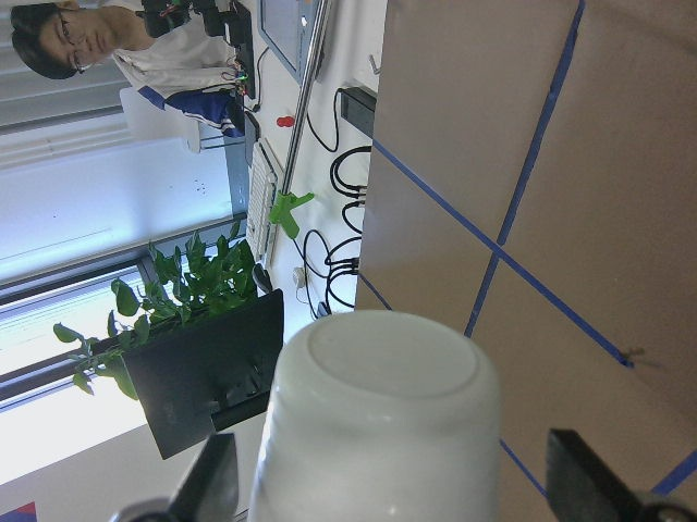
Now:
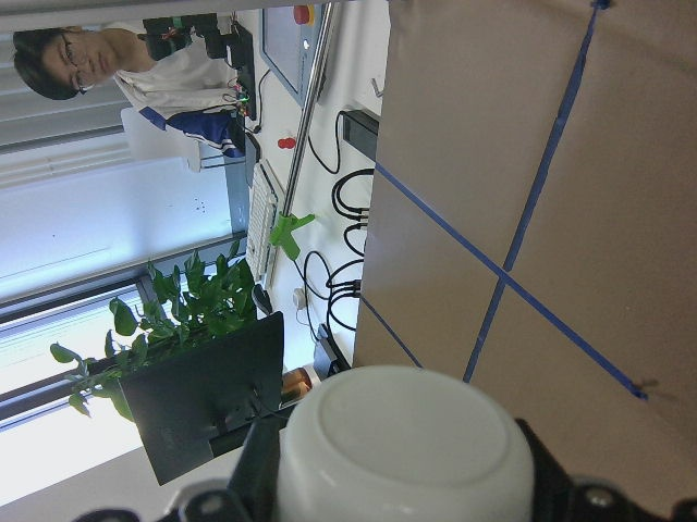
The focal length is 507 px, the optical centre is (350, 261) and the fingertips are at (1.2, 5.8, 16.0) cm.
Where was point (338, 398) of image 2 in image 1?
[326, 334]
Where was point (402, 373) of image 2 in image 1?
[385, 315]
